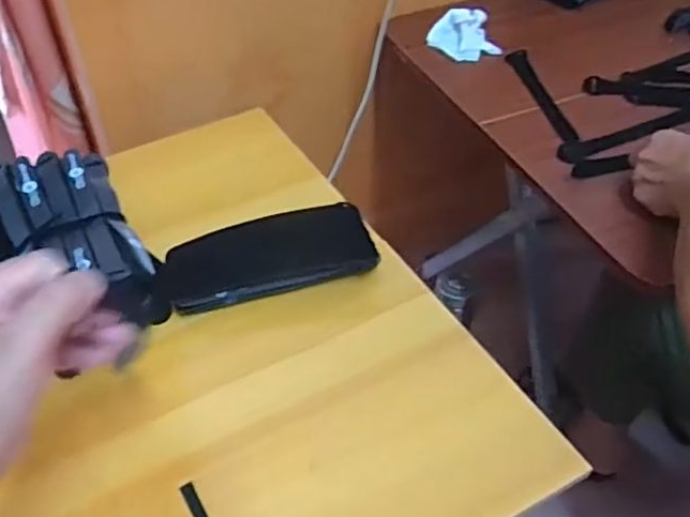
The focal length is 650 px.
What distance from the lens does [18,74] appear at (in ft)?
2.864

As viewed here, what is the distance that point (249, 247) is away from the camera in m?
0.652

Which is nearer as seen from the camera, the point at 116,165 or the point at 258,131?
the point at 116,165

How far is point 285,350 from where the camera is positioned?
2.030ft

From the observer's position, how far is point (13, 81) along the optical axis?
0.879 m

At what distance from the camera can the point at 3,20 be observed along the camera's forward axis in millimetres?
819

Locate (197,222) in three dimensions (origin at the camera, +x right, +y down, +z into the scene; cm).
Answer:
(-16.7, -4.0, 71.7)

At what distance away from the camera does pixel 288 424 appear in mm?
553

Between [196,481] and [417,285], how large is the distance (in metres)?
0.281

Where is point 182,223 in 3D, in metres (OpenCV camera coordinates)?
(-0.184, -0.039, 0.714)

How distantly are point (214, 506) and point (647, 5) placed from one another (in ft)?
2.948

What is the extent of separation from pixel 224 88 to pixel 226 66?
3.0cm

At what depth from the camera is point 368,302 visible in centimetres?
63.6

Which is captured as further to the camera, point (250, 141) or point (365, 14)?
point (365, 14)

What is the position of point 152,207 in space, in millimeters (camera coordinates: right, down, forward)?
(-220, -58, 720)

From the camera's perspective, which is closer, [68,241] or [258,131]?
[68,241]

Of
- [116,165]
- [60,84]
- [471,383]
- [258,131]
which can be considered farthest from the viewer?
[60,84]

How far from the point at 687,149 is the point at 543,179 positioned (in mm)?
136

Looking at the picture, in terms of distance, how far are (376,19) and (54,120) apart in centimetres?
49.6

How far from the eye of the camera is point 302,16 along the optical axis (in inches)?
35.93

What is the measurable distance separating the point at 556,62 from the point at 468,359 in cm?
47.0

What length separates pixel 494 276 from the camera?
1182 mm

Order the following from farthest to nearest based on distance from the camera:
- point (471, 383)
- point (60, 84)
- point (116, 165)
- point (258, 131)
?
point (60, 84), point (258, 131), point (116, 165), point (471, 383)
